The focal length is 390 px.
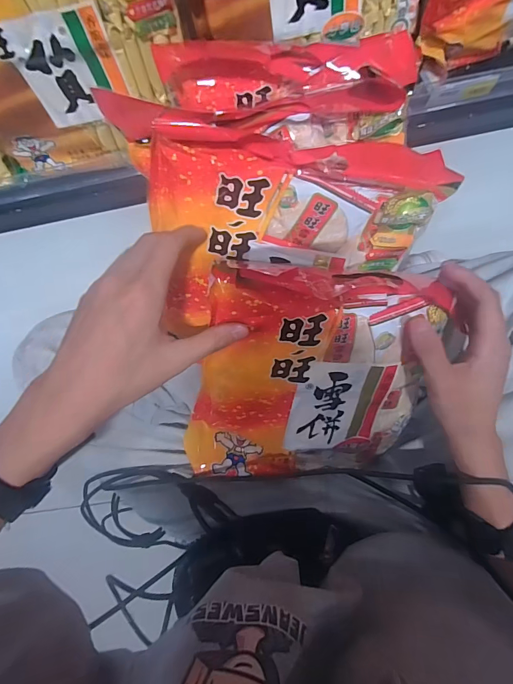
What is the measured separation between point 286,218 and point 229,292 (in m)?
0.079

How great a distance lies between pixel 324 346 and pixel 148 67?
1.173 ft

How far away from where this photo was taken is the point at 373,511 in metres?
0.441

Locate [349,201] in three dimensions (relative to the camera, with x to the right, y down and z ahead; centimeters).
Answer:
(7.7, -11.6, 31.8)

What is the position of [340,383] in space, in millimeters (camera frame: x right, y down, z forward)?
(80, 40, 368)

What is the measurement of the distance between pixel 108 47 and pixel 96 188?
0.193 m

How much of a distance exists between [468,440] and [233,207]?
27.1 cm

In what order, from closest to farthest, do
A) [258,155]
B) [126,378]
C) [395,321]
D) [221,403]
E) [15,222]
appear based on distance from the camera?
[126,378] < [258,155] < [395,321] < [221,403] < [15,222]

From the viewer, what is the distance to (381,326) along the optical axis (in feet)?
1.112

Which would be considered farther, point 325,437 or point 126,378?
point 325,437

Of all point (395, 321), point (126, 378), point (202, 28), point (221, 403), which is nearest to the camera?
point (126, 378)

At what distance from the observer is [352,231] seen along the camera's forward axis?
13.25 inches

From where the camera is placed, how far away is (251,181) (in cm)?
29.4

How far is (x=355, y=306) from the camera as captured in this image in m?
0.335

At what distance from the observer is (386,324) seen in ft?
1.117

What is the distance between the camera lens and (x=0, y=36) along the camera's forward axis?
363mm

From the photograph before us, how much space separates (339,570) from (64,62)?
0.553m

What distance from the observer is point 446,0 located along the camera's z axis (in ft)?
1.348

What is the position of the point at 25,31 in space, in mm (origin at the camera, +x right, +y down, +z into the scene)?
(-217, -292, 363)

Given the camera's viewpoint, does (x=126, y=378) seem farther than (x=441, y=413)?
No

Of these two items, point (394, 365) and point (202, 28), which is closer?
point (394, 365)

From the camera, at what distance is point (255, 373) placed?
1.149ft

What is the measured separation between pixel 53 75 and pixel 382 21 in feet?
1.202
